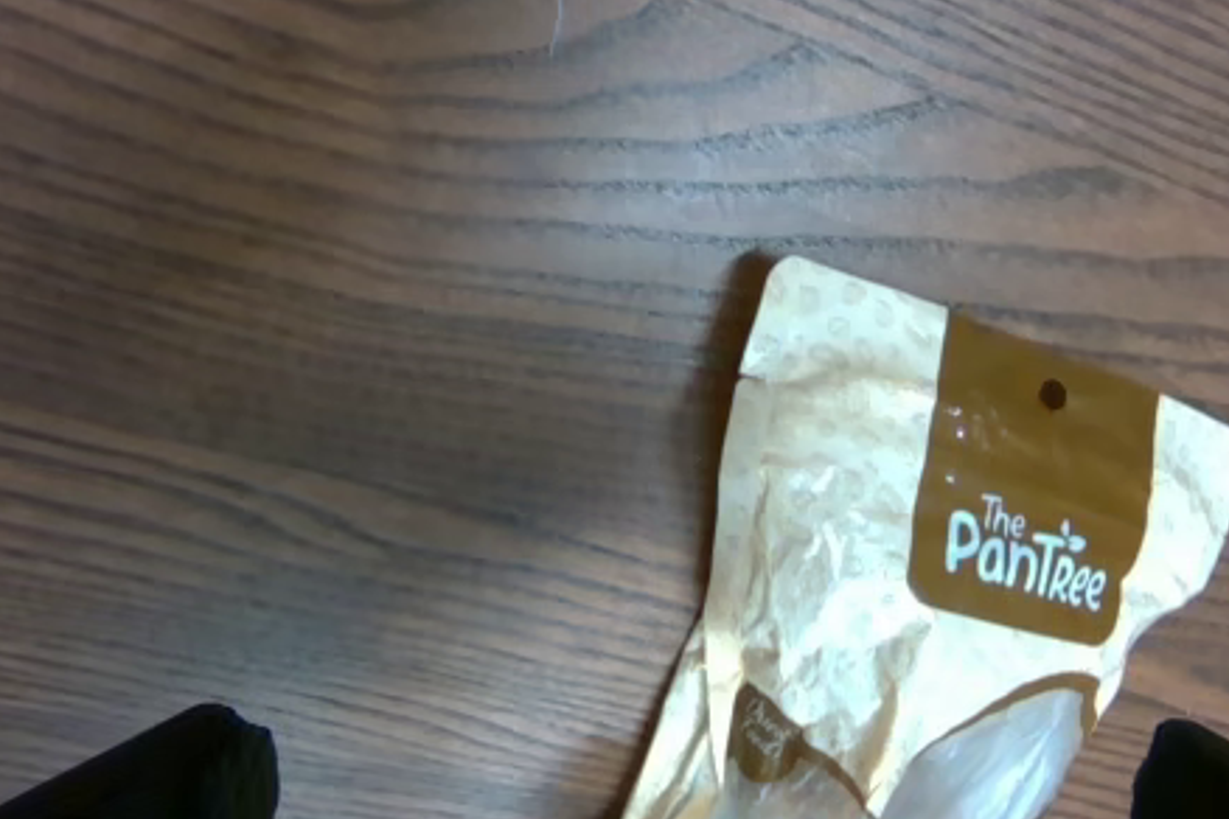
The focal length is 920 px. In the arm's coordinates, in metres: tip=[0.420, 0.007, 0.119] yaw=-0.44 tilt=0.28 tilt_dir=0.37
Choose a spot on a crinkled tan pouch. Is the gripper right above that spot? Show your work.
Crinkled tan pouch: pixel (977, 495)
Spot straight below the gripper: (586, 447)
Gap right in the picture ≈ 0.084 m
Gap up in the picture ≈ -0.006 m
Picture right, in the arm's axes = (cos(yaw), sin(yaw)) = (cos(-0.44), sin(-0.44)) = (0.905, -0.426)
Picture up, in the arm's axes = (-sin(yaw), cos(yaw)) = (0.426, 0.905)
Move = gap right × picture right + gap up × picture up = 0.084 × (0.905, -0.426) + (-0.006) × (0.426, 0.905) = (0.073, -0.041) m
Goal = tip + move = (0.420, 0.007) + (0.073, -0.041) = (0.493, -0.034) m
Length of the move = √(0.073² + (-0.041)²) = 0.084 m
Lined up (within 0.02 m)? 0.084 ≥ 0.02, so no
